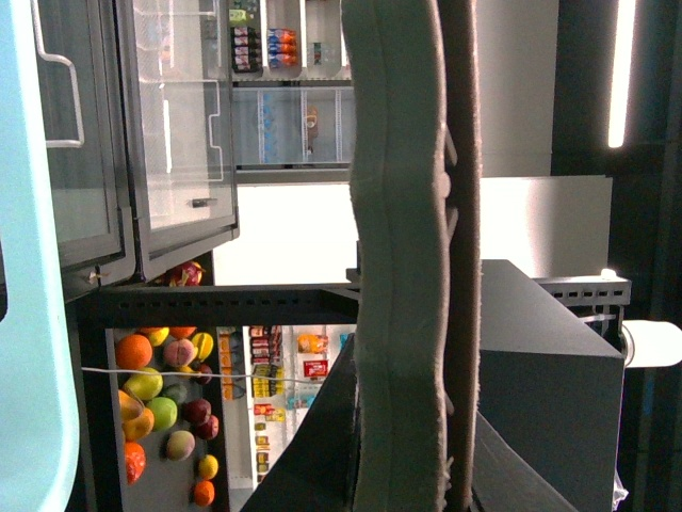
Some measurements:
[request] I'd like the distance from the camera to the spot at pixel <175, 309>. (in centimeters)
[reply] ~60.5 cm
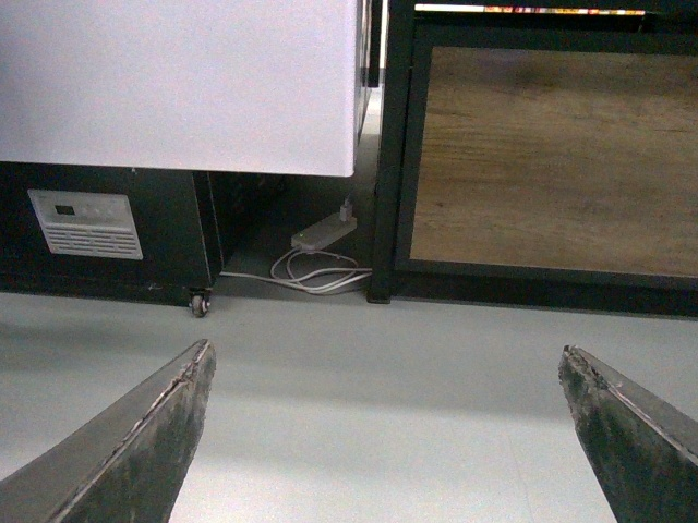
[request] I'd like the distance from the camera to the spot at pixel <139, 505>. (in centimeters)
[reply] ~7.2 cm
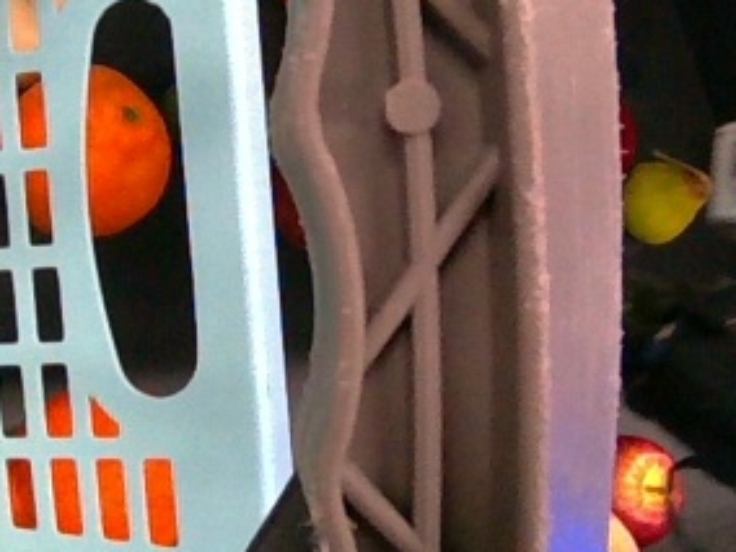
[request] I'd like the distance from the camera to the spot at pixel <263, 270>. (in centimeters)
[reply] ~25.4 cm
